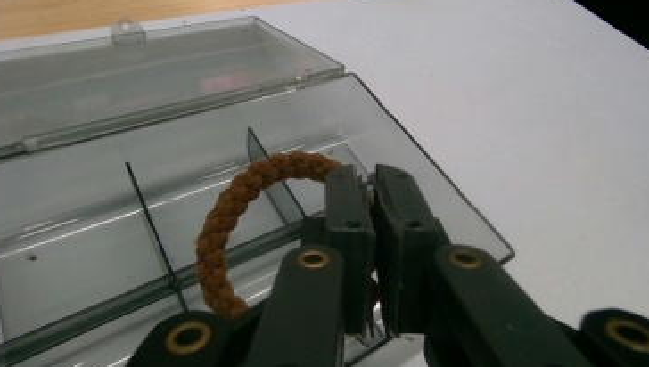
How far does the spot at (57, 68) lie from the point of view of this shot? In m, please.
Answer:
0.227 metres.
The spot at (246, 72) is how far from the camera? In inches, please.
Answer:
9.9 inches.
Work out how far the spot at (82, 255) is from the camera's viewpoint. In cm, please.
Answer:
16.6 centimetres.
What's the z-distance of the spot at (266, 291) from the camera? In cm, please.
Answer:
17.3 centimetres.
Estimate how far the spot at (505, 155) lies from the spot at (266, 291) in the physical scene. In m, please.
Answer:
0.184 metres.
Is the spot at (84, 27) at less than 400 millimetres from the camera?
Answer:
Yes.
